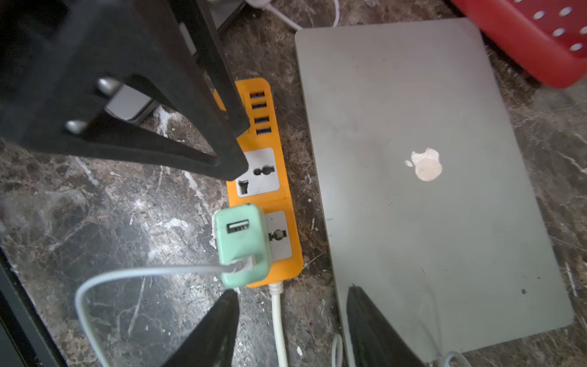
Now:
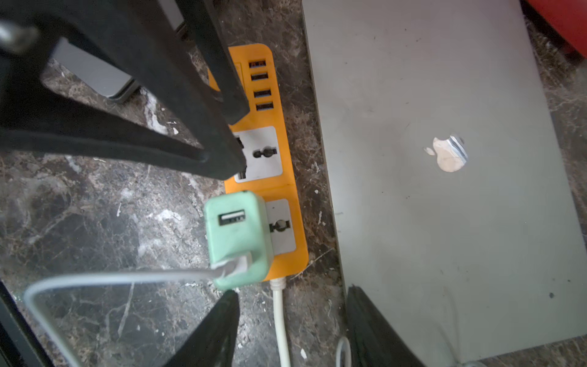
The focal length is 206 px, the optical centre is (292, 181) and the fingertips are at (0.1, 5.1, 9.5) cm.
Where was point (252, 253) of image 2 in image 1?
[256, 255]
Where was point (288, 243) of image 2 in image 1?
[285, 251]
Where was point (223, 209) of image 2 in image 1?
[230, 219]
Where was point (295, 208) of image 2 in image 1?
[291, 218]
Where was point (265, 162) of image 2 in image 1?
[264, 179]
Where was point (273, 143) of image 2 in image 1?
[271, 162]
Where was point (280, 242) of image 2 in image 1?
[278, 249]
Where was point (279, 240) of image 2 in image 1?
[277, 248]
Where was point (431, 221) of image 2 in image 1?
[412, 225]
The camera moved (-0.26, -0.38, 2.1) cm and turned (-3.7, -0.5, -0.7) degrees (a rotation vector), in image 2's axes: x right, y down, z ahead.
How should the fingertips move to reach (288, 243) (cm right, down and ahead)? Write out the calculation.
In image 1: (285, 251)
Lens distortion: small, but non-square pixels can throw off triangulation
Depth: about 14.0 cm
Right of the camera: about -0.2 cm
Down from the camera: about 3.9 cm
Offset = (right, down, depth) - fingertips = (-0.2, 3.9, 14.0) - (0.1, 5.1, 9.5) = (-0.3, -1.2, 4.5) cm
Between the fingers? no
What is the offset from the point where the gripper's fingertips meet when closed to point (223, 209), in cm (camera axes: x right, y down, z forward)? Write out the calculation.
In image 1: (230, 219)
Lens distortion: small, but non-square pixels can throw off triangulation
Depth: about 9.6 cm
Right of the camera = (x - centre x) * depth / focal length = (223 - 292) * 9.6 / 206 = -3.2 cm
Down from the camera = (y - centre y) * depth / focal length = (209 - 181) * 9.6 / 206 = 1.3 cm
Offset = (right, down, depth) - fingertips = (-3.2, 1.3, 9.6) - (0.1, 5.1, 9.5) = (-3.3, -3.8, 0.1) cm
Between the fingers? no
